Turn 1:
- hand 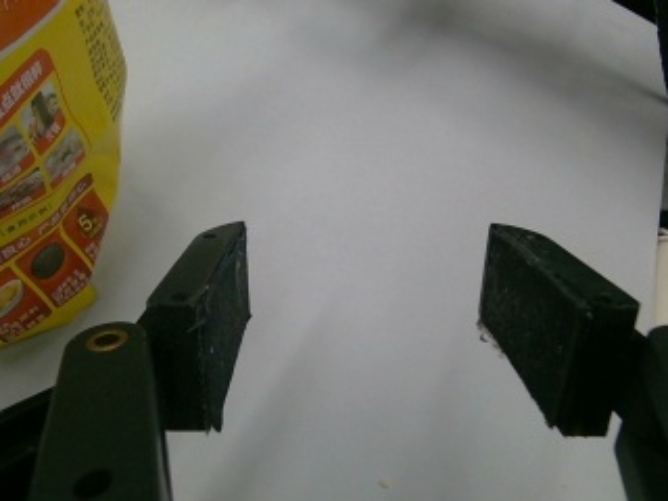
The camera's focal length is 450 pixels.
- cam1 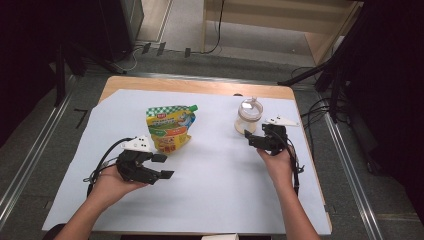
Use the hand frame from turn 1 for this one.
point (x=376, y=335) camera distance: 7.8in
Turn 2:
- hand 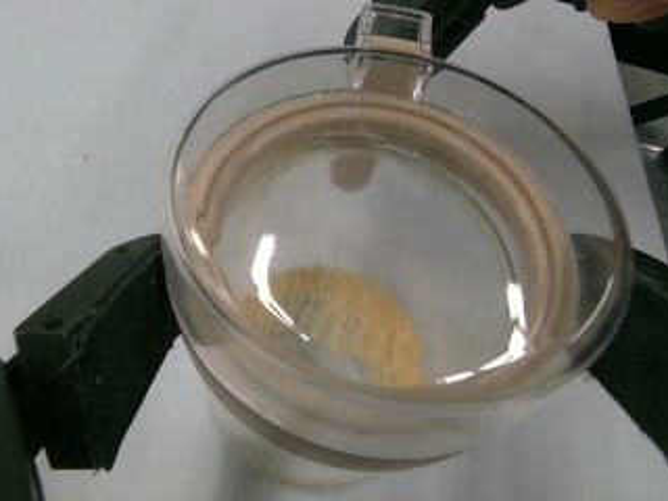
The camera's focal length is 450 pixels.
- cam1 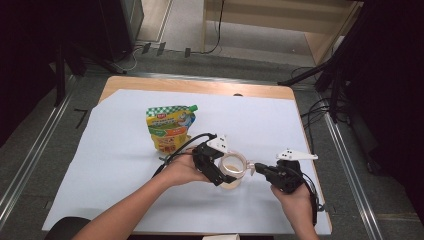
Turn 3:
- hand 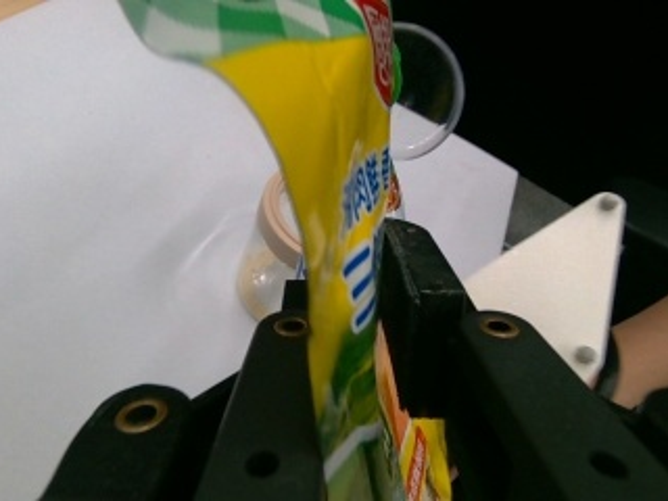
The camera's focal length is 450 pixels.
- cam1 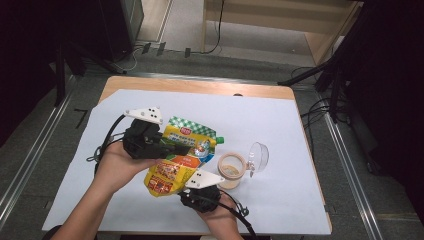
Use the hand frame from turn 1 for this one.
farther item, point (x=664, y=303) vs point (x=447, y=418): point (x=664, y=303)
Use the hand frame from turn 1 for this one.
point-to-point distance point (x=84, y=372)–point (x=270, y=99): 8.5in
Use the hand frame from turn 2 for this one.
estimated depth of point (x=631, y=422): 7.0in
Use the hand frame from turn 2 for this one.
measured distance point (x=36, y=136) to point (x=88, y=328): 7.0in
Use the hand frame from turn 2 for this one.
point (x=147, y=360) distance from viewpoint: 3.3in
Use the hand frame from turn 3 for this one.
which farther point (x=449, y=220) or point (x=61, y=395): point (x=449, y=220)
